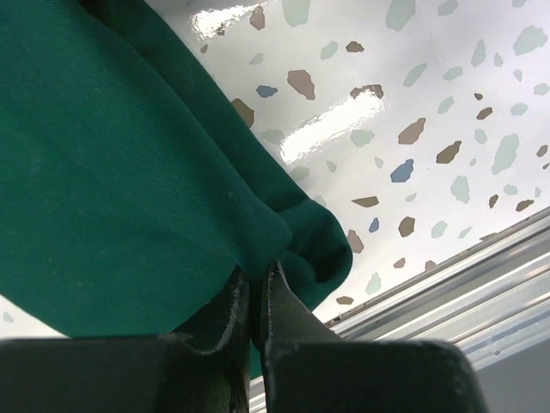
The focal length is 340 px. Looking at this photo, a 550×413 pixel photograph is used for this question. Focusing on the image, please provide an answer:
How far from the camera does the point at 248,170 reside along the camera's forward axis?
202 millimetres

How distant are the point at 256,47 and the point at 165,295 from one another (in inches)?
6.38

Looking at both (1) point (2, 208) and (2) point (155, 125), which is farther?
(1) point (2, 208)

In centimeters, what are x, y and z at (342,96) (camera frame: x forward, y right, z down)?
(20.1, 3.7, -6.8)

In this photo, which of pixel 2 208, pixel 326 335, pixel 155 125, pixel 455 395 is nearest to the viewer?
pixel 455 395

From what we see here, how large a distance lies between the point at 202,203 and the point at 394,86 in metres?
0.14

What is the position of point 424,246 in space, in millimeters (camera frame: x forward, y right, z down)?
(249, 107, 28)

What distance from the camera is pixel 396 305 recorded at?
0.891 feet

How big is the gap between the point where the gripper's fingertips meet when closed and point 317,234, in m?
0.07

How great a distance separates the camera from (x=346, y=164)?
0.718ft

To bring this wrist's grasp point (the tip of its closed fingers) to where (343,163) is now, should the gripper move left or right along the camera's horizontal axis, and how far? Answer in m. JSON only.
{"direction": "right", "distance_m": 0.049}

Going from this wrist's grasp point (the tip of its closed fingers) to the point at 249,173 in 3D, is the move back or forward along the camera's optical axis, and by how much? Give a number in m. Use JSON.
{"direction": "forward", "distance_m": 0.054}

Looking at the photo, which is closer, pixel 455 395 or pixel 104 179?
pixel 455 395

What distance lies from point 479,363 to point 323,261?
0.699 ft

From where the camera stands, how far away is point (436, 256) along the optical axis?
0.25m

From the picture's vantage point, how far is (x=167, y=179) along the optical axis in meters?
0.14

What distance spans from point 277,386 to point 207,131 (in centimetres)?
17.4

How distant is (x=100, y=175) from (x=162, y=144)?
6.2 centimetres

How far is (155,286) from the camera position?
0.709ft

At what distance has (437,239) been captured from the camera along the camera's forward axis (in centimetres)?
24.8

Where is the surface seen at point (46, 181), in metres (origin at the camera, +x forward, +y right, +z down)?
(0.192, -0.136, -0.016)

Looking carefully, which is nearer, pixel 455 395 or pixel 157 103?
pixel 455 395

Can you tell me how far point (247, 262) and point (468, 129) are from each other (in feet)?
0.57

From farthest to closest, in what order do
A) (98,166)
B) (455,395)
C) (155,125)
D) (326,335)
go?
(98,166)
(155,125)
(326,335)
(455,395)

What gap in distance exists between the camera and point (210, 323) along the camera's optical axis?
8.1 cm

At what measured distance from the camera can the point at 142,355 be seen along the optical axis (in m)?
0.03

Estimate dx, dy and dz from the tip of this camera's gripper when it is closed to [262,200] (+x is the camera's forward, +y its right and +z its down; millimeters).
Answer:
(58, -3, -30)
